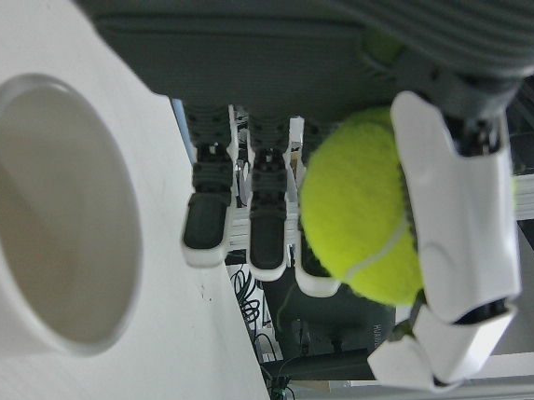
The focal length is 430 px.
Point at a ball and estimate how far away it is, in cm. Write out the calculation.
Location: (351, 196)
Edges: (340, 126), (369, 298)
Size in pixels = √((369 - 340)² + (298 - 126)²) = 174 px
Real size ≈ 4.7 cm
Distance = focal length × real size / size in pixels = 430 × 4.7 / 174 = 11.6 cm
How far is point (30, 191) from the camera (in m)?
0.187
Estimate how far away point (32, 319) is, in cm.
11.2
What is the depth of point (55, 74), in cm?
29.9
